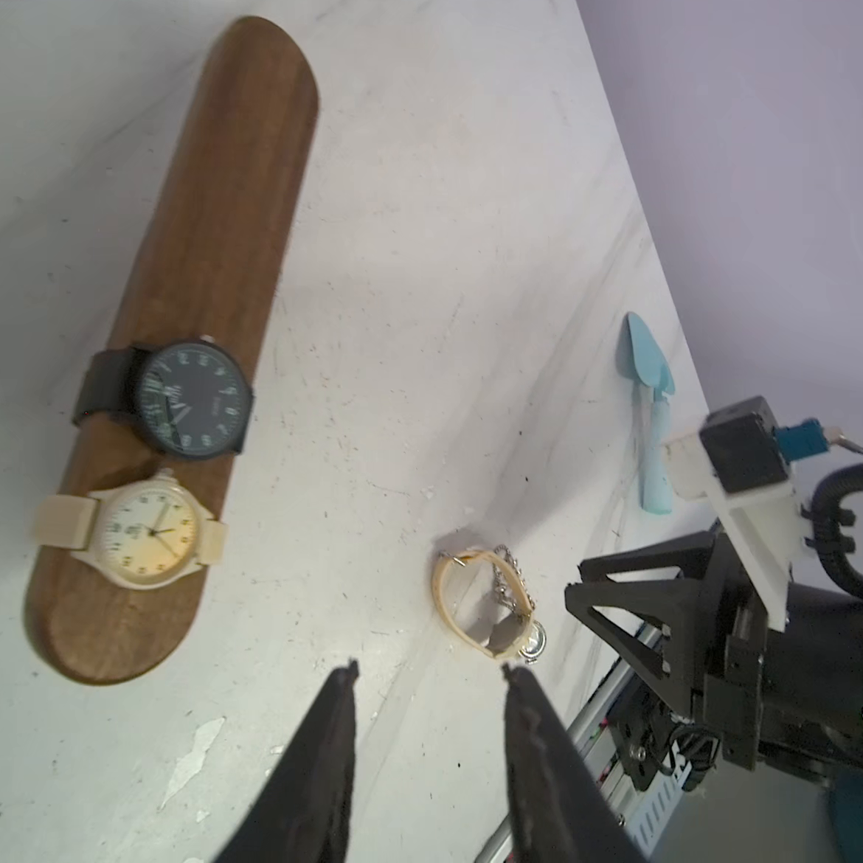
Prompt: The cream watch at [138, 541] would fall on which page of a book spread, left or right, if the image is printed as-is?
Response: left

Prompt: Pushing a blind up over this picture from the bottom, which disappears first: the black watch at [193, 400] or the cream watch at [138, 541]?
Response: the cream watch

